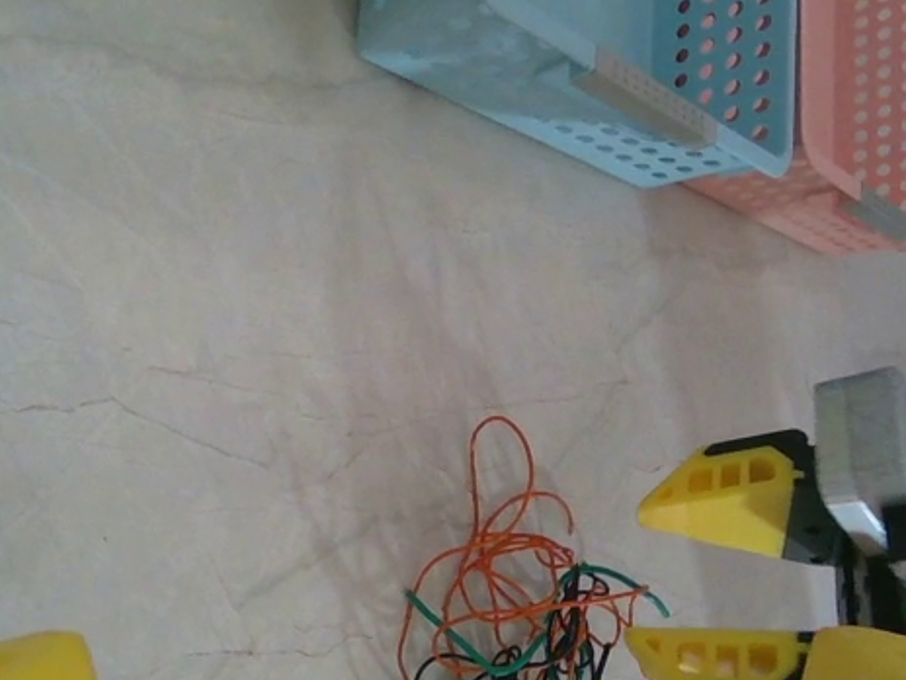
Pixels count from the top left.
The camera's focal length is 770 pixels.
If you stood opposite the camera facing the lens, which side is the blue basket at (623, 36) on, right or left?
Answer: Left
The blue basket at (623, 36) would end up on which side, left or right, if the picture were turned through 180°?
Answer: Left
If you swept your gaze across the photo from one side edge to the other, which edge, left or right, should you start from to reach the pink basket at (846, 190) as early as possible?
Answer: Right
